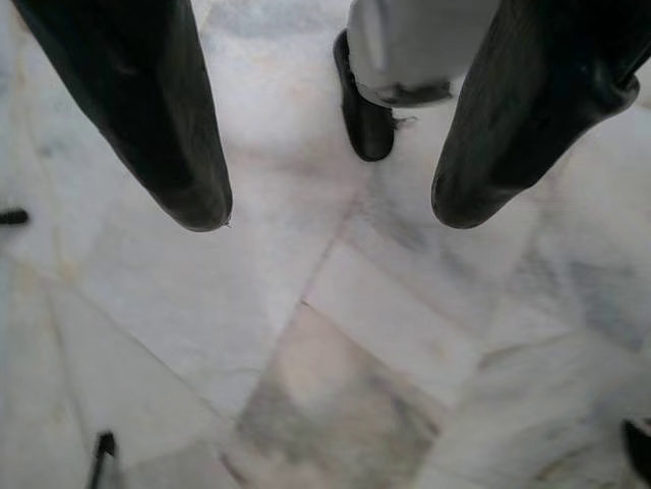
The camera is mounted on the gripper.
**Question:** What's the range from the camera to point (283, 267)? Tell me briefly.
**Answer:** By my estimate, point (283, 267) is 0.616 m from the camera.

**Question:** From this vantage point, how far off is point (319, 188)? Tell me briefly.
**Answer:** Point (319, 188) sits 0.609 m from the camera.

**Question:** What depth would a depth sensor at the camera report for point (305, 309)? Tell me briefly.
**Answer:** The camera's distance to point (305, 309) comes out to 0.619 m.

**Question:** Give the depth of point (255, 232) relative to the camera. Tell me briefly.
**Answer:** The range from the camera to point (255, 232) is 0.612 m.

**Question:** Less than 1 m between the lens and point (520, 233)?
**Answer:** Yes.

**Question:** What's the 3D distance point (490, 311) to point (520, 233)? Use a full sentence.
**Answer:** In the real scene, point (490, 311) and point (520, 233) are separated by 0.126 m, point to point.

**Question:** I want to know how far point (279, 99) is from the camera. Use a full sentence.
**Answer:** Seen from the camera, point (279, 99) lies at a depth of 0.590 m.

**Question:** Looking at this photo, what's the depth of point (490, 311)? Tell me briefly.
**Answer:** The camera's distance to point (490, 311) comes out to 0.620 m.

